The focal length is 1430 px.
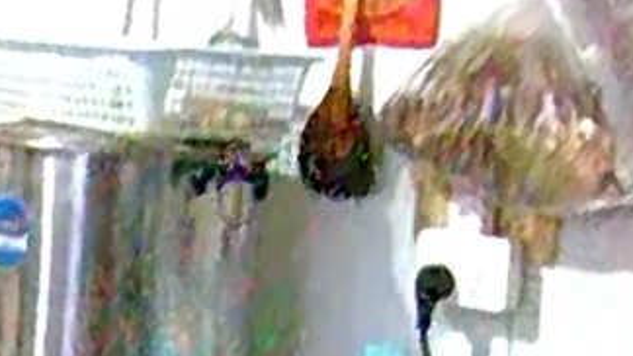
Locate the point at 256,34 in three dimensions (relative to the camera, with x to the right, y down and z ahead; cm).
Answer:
(-6.1, -14.8, 146.5)

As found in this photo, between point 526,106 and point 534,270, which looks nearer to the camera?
point 526,106

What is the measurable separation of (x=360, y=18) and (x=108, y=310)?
368 mm

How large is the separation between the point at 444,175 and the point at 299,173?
0.469ft

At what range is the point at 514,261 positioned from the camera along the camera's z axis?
1.253 meters

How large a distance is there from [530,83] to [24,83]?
1.582 ft

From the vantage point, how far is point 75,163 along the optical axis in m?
1.305

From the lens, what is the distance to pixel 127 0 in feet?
5.044

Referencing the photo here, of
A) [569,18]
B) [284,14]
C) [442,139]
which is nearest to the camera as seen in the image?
[569,18]

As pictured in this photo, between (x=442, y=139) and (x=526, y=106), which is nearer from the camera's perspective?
(x=526, y=106)

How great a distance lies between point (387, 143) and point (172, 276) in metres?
0.236

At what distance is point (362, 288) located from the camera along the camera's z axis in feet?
4.256

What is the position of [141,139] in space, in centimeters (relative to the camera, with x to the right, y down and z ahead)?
(-16.0, -3.5, 130.0)

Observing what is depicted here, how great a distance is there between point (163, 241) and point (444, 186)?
263 millimetres

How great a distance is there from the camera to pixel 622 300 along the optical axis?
4.142 ft

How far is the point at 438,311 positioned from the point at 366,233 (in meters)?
0.099

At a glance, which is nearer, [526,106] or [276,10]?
[526,106]

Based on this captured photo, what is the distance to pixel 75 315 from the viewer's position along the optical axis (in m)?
1.318

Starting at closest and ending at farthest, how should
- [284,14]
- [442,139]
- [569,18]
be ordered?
[569,18], [442,139], [284,14]

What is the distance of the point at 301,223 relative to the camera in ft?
4.353

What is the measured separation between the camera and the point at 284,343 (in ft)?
4.292

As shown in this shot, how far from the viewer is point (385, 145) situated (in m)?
1.336

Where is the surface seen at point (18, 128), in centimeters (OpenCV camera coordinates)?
(-27.9, -4.7, 132.9)
